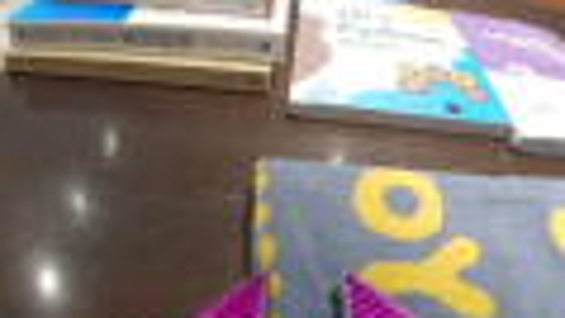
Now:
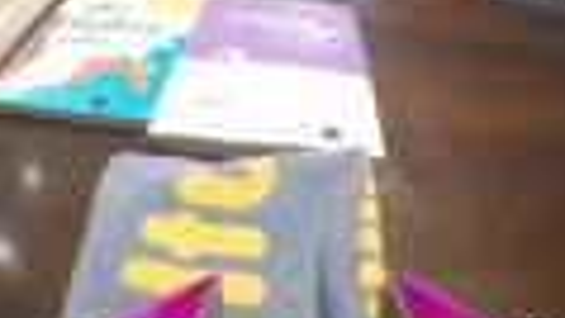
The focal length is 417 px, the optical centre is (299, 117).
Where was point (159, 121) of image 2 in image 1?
[519, 126]
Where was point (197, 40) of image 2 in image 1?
[482, 54]
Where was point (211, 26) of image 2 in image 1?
[478, 42]
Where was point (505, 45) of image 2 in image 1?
out of view
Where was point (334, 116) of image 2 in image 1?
out of view
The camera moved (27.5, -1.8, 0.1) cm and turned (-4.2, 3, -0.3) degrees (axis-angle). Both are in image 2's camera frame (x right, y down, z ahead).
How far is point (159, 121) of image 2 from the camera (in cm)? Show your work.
Match in image 1: (519, 126)
Lens distortion: too large to triangulate
Depth by eye ≈ 31.4 cm
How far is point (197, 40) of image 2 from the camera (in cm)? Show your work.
Match in image 1: (482, 54)
Lens distortion: too large to triangulate
Depth by eye ≈ 40.7 cm
